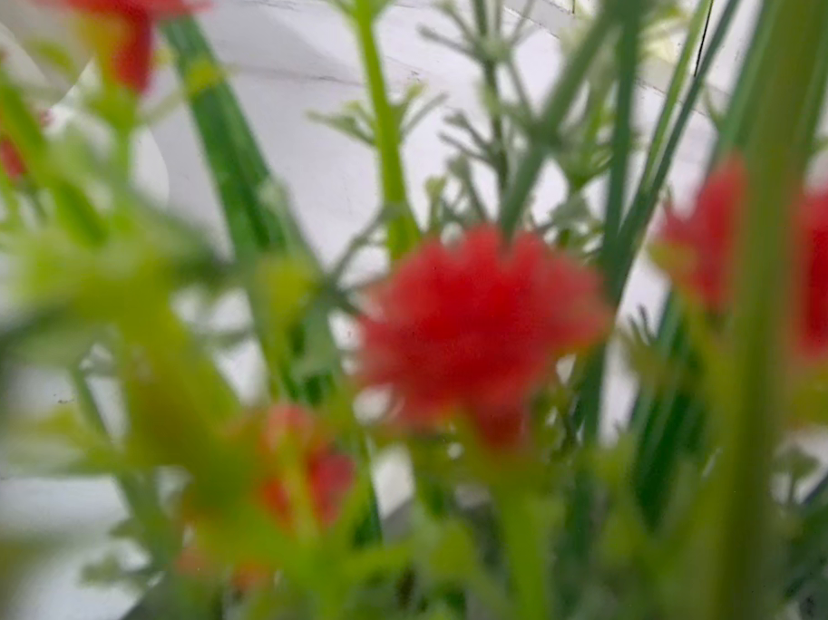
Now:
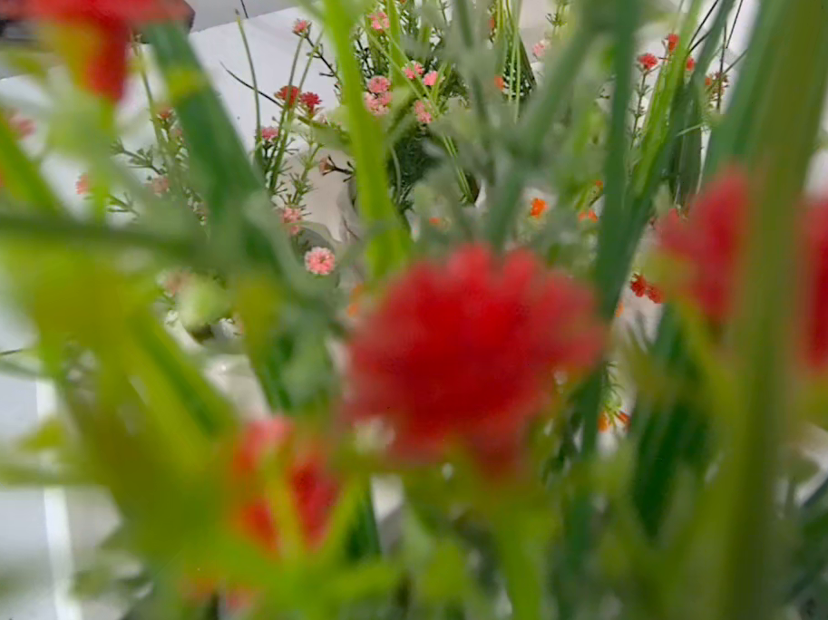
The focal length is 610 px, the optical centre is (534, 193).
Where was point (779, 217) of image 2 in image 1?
moved
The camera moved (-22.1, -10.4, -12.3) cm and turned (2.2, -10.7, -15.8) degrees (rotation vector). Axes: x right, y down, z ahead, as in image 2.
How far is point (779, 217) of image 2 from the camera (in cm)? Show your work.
Match in image 1: it moved, so can't triangulate
Depth by eye ≈ 3.5 cm
